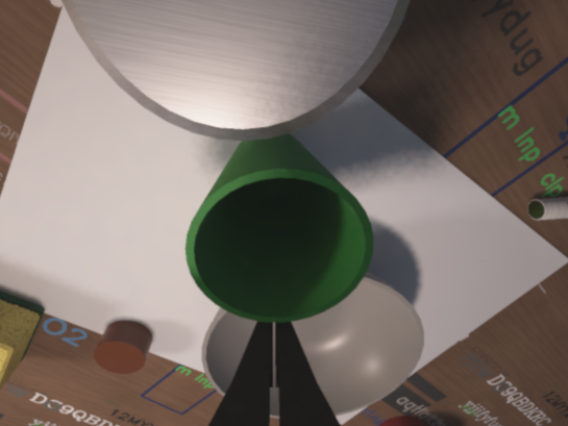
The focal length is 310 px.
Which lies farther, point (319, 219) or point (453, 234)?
point (453, 234)

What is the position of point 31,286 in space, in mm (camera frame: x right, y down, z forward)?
(-192, 56, 224)

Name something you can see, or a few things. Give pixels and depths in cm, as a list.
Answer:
- bowl (335,347): 26.7 cm
- battery (564,207): 21.2 cm
- cup (278,234): 16.9 cm
- can (237,32): 6.2 cm
- cylinder (123,347): 23.3 cm

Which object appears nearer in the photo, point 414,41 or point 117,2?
point 117,2

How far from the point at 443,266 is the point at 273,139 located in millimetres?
178

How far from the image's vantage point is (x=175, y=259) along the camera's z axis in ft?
0.728

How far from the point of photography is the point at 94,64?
0.512ft

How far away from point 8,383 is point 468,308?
1.384 feet

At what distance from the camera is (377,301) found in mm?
234

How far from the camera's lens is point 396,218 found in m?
0.219

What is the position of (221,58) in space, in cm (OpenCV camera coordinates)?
(-1.3, -3.3, 6.4)

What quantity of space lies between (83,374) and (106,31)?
0.325 m

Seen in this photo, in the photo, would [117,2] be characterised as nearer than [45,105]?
Yes

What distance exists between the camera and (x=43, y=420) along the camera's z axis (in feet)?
1.013

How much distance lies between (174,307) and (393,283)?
0.176 meters

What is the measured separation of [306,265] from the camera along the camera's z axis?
0.146 metres

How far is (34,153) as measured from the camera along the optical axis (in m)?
0.176

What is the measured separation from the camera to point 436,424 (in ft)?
1.186
